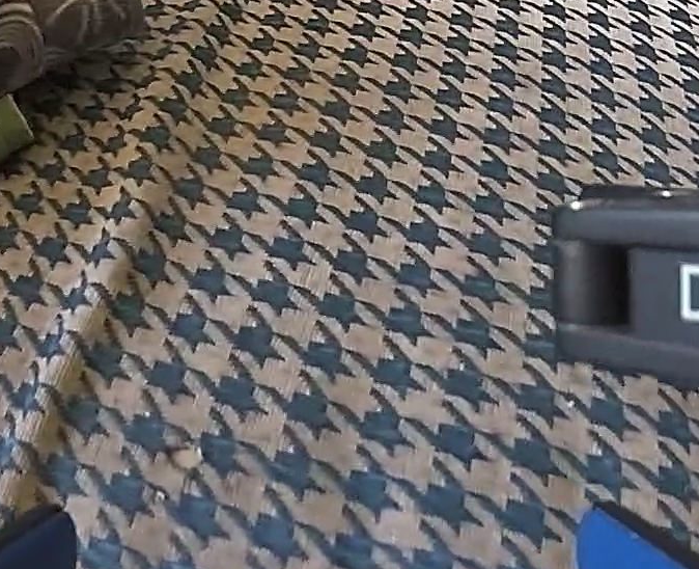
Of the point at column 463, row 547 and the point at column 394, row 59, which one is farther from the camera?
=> The point at column 394, row 59
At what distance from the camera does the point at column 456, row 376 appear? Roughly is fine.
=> 25 cm
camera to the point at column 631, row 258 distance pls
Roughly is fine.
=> 8 cm
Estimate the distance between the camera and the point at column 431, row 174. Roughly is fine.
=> 32 cm
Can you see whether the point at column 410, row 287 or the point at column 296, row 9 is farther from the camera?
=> The point at column 296, row 9
